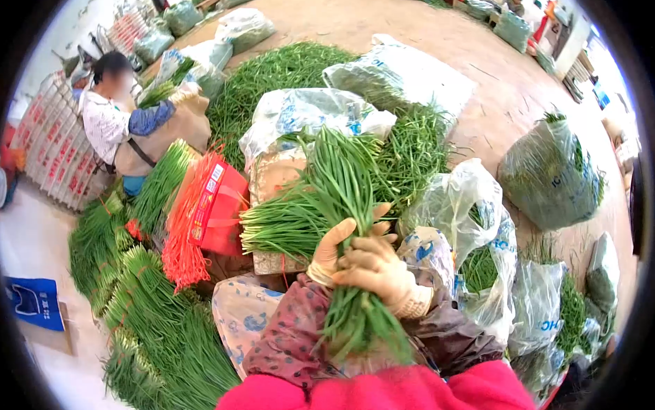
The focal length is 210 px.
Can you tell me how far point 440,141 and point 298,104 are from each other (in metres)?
0.64

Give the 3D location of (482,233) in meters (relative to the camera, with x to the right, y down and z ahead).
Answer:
(0.472, 0.085, 0.522)

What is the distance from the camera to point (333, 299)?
0.985ft

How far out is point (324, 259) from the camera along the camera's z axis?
1.078 ft

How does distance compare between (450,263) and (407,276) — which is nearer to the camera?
(407,276)

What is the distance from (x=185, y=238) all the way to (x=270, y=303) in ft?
1.04

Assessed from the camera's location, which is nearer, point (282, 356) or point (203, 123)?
point (282, 356)

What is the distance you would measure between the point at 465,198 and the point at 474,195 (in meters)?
0.03

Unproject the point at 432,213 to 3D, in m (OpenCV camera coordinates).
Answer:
(0.365, 0.028, 0.677)

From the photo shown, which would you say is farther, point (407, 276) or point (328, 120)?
point (328, 120)

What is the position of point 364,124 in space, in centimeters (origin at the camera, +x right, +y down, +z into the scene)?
(13.9, -29.6, 74.2)

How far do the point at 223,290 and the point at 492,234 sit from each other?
0.79m

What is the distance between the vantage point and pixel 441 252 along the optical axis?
453 millimetres

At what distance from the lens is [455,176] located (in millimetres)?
620

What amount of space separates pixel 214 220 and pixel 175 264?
0.19 m

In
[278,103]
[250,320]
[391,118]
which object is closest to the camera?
[250,320]

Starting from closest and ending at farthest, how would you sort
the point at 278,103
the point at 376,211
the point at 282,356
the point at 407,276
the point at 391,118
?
the point at 282,356 < the point at 407,276 < the point at 376,211 < the point at 391,118 < the point at 278,103

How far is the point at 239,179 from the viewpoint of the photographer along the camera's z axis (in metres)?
0.71

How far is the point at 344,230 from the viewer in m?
0.31

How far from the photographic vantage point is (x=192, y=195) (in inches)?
22.87

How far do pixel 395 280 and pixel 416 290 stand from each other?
4.9cm

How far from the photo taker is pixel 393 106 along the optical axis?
2.704 feet

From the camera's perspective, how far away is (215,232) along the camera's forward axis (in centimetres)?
60.8
